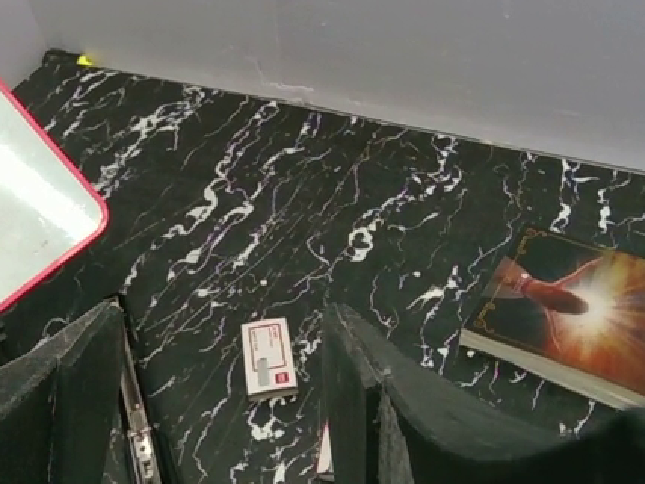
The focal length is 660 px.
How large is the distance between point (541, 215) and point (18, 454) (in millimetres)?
601

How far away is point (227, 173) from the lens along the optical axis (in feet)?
2.321

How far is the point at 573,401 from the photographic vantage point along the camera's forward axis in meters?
0.497

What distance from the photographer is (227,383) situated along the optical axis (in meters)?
0.525

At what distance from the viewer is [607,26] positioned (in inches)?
23.57

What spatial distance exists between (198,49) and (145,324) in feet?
1.336

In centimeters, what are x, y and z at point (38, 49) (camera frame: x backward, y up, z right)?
(-93.8, 28.8, -42.5)

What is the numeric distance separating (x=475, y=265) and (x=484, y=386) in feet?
0.397

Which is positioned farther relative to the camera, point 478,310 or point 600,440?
point 478,310

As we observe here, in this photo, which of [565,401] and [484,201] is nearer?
[565,401]

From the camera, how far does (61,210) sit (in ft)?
1.894

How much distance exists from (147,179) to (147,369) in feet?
0.823

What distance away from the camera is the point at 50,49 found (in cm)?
94.5

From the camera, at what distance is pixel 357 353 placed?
11.1 cm

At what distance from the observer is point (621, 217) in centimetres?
61.8

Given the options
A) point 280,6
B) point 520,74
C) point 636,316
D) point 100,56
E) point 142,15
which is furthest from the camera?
point 100,56

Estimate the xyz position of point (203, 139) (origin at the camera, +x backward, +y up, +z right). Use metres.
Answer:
(-0.751, 0.118, -0.140)

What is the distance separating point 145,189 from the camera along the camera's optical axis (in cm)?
70.0

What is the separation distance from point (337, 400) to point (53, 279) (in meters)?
0.562

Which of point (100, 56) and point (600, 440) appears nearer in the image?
point (600, 440)

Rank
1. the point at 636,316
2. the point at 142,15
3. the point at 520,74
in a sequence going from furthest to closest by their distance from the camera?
the point at 142,15 → the point at 520,74 → the point at 636,316

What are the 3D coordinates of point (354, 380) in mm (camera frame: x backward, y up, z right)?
(-104, -22, 5)

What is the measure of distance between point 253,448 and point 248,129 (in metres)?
0.397
